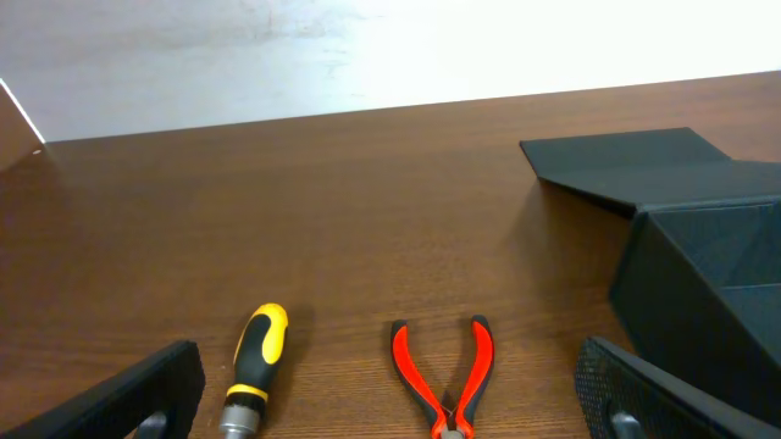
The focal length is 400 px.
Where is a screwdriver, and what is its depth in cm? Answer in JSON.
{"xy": [261, 342], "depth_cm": 25.3}
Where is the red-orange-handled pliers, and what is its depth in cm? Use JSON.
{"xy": [410, 377], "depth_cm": 24.4}
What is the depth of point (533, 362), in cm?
25.8
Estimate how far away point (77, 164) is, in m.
0.550
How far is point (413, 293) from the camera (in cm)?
31.3
